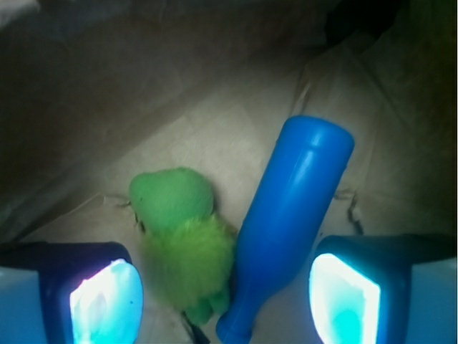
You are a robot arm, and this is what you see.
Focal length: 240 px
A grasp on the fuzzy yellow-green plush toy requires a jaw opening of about 42mm.
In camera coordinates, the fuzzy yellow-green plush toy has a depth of 95mm.
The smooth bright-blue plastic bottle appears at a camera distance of 96mm.
